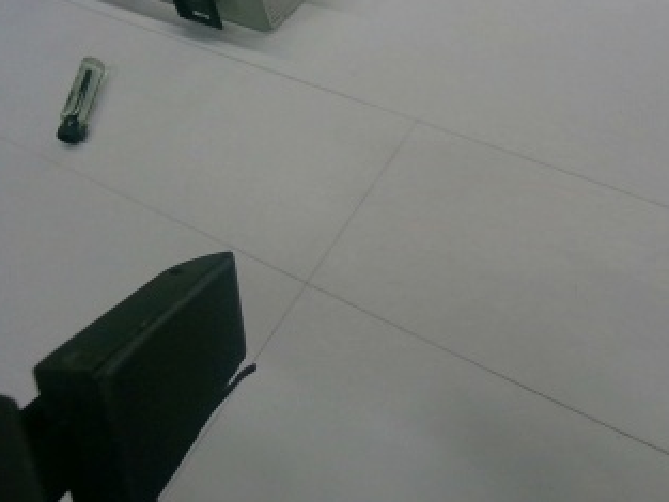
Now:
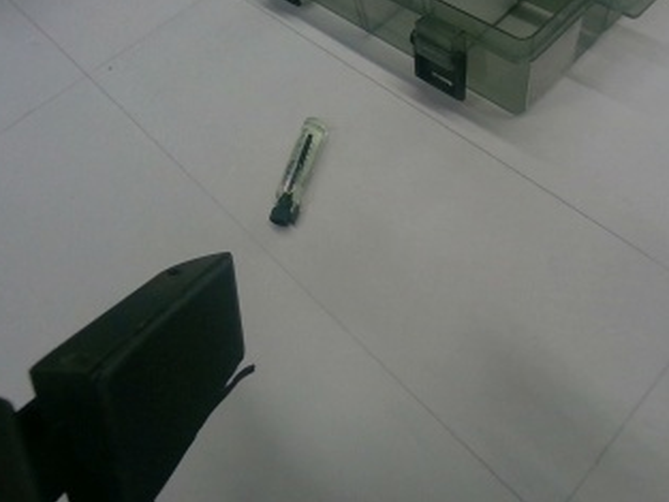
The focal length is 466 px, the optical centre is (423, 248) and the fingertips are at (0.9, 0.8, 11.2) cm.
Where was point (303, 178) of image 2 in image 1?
[87, 104]
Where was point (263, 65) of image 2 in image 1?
[40, 29]
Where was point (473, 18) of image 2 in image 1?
out of view
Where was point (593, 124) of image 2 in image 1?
[327, 31]
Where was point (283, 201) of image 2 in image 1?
[68, 122]
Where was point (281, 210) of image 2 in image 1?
[67, 128]
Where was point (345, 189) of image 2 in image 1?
[127, 107]
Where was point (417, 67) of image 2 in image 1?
[179, 9]
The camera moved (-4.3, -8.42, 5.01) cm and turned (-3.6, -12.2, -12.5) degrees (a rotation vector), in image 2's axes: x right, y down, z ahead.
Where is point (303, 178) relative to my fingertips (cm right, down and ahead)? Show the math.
Same point in image 1: (87, 104)
Lens distortion: small
Without the rotation = (87, 104) rotated by (3.6, 12.2, 12.5) degrees = (250, 36)
Shift in y = 36 − 178 = -142 px
Pixels from centre = 36 − 248 = -212 px
Depth = (focal length × move down − pixels from centre × move ahead) / shift = (466 × (-8.42) − (-212) × 5.01) / (-142) = (-3923.72 − (-1062.12)) / (-142) = -2861.6 / (-142) = 20.2 cm
Right of the camera = (x − centre x) × depth / focal length = (303 − 423) × 20.2 / 466 = -5.2 cm
Down from the camera = (y − centre y) × depth / focal length = (178 − 248) × 20.2 / 466 = -3.0 cm
Offset = (right, down, depth) − fingertips = (-5.2, -3.0, 20.2) − (0.9, 0.8, 11.2) = (-6.1, -3.8, 9.0) cm
Between the fingers? no
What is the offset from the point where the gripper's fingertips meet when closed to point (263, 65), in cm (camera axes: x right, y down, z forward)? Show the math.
Same point in image 1: (40, 29)
Lens distortion: small
Without the rotation = (40, 29) rotated by (3.6, 12.2, 12.5) degrees = (224, -39)
Shift in y = -39 − 65 = -104 px
Pixels from centre = -39 − 248 = -287 px
Depth = (focal length × move down − pixels from centre × move ahead) / shift = (466 × (-8.42) − (-287) × 5.01) / (-104) = (-3923.72 − (-1437.87)) / (-104) = -2485.85 / (-104) = 23.9 cm
Right of the camera ≈ -8.2 cm
Down from the camera ≈ -9.5 cm
Offset = (right, down, depth) − fingertips = (-8.2, -9.5, 23.9) − (0.9, 0.8, 11.2) = (-9.1, -10.3, 12.7) cm
Between the fingers? no
